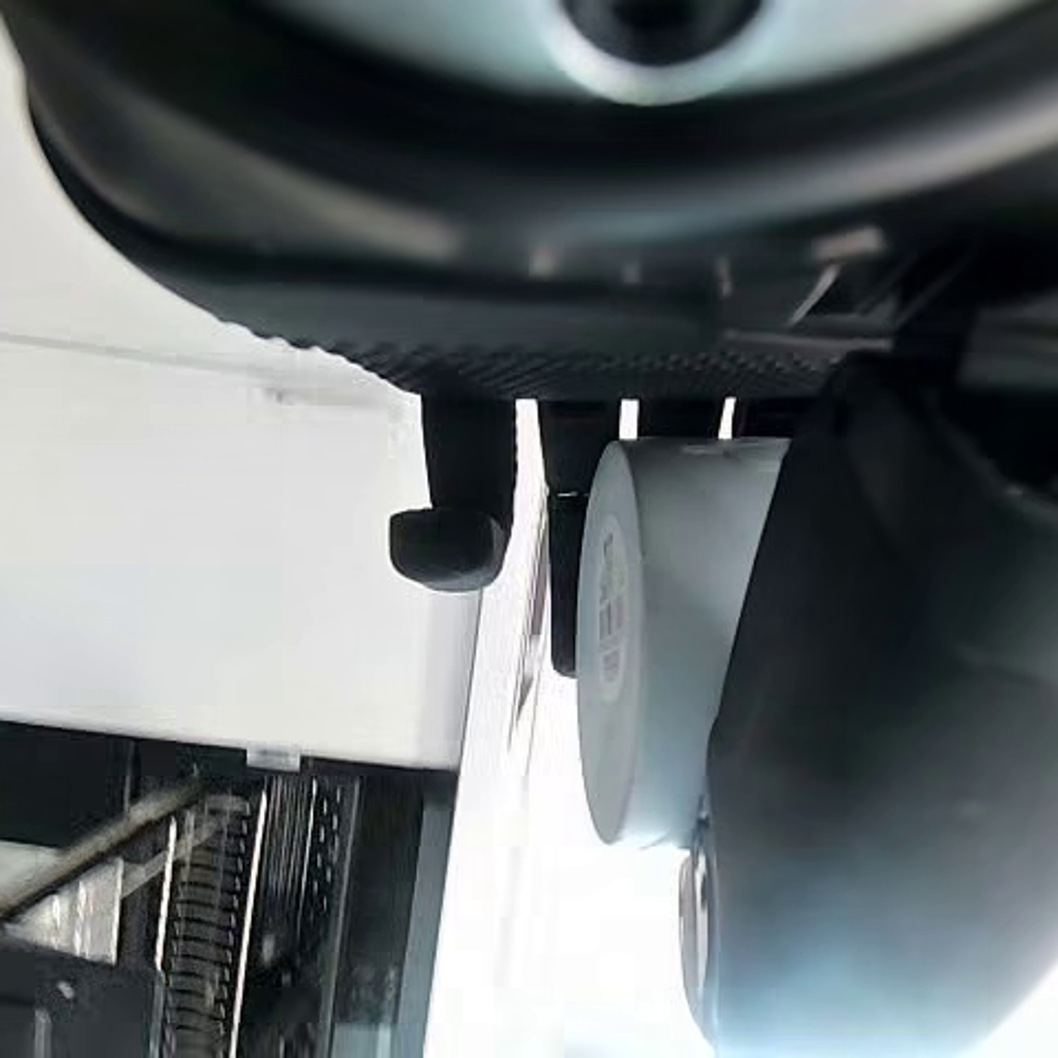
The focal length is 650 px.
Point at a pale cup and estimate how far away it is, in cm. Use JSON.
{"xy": [653, 664], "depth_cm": 7.9}
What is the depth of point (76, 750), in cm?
69.1
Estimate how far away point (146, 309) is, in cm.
68.4
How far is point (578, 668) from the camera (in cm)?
11.5
